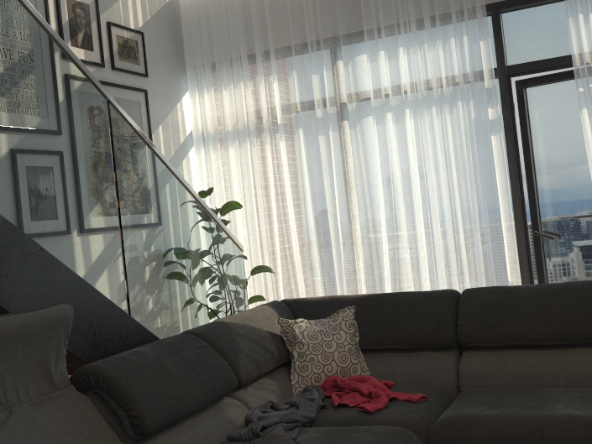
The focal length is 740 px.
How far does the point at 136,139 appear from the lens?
10.6ft

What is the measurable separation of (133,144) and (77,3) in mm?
1985

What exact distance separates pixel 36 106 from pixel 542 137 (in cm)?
368

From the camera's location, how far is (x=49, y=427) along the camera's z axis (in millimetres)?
2254

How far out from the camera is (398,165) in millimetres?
5132

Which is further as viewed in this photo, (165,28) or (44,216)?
(165,28)

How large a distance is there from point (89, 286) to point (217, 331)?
0.63 metres

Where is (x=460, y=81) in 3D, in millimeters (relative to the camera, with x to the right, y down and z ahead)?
(1095, -934, 4947)

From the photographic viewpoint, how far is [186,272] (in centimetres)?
350

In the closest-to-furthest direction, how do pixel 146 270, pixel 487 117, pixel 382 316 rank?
pixel 146 270 → pixel 382 316 → pixel 487 117

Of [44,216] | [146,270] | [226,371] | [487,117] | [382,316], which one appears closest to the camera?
[44,216]

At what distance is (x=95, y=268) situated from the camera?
2.90 meters

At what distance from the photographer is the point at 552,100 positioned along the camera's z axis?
516cm

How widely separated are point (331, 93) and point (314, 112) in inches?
9.1

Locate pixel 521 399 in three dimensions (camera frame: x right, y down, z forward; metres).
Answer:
(0.85, 0.67, 2.84)

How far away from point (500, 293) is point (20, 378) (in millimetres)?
2117

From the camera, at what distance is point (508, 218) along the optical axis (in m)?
4.85

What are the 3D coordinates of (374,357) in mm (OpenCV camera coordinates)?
(368, 637, 3537)

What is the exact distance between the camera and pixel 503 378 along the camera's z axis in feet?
10.6

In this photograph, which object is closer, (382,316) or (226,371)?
(226,371)

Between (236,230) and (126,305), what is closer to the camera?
(126,305)

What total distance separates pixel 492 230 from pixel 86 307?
298cm

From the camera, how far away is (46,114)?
2.72 meters
